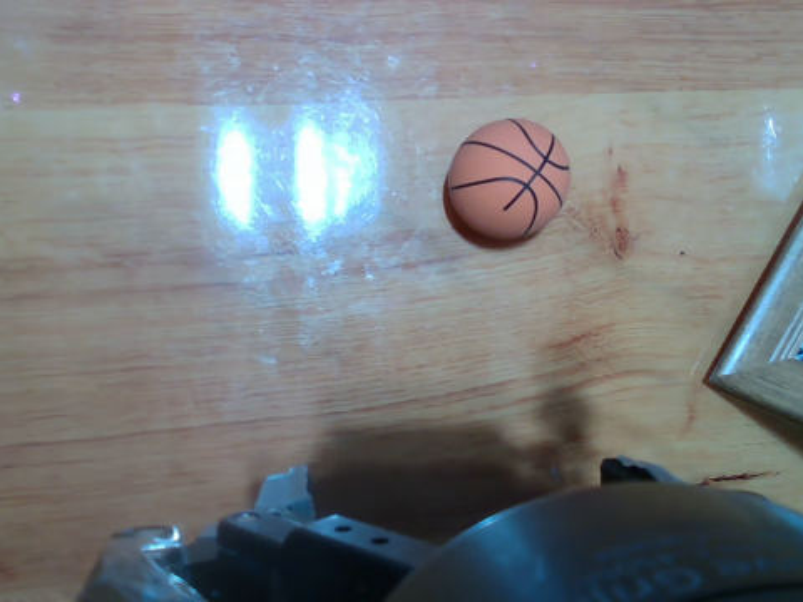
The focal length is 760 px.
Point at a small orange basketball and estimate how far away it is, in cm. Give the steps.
Position in the image: (511, 181)
Edges: (465, 222), (553, 135)
Size in the image = sqrt((553 - 465)**2 + (222 - 135)**2) = 124 px
Real size ~ 5.9 cm
Depth = focal length * real size / size in the image = 760 * 5.9 / 124 = 36.2 cm
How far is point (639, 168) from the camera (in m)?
0.423
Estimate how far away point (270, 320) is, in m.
0.426
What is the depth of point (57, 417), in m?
0.429
